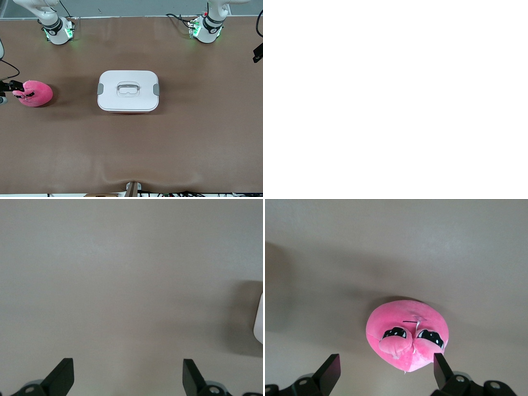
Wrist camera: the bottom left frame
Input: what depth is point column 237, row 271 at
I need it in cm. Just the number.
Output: 58.5
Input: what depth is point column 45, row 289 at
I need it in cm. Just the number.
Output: 65.1
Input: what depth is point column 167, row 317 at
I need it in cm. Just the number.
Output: 62.9
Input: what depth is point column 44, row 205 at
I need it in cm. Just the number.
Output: 60.5
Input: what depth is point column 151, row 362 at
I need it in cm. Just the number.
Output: 66.0
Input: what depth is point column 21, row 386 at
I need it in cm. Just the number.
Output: 72.1
